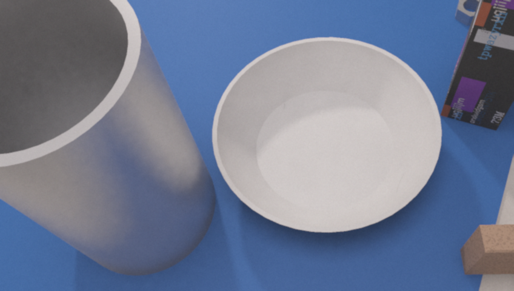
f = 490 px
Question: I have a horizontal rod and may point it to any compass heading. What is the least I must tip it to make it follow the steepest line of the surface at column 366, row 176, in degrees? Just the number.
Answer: 0

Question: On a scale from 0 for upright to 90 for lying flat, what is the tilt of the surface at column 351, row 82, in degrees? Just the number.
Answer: 41

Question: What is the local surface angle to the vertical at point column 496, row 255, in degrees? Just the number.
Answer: 1

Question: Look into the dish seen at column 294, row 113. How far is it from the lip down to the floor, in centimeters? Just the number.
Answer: 2.4

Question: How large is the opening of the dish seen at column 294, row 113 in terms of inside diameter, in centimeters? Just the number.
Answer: 11.2

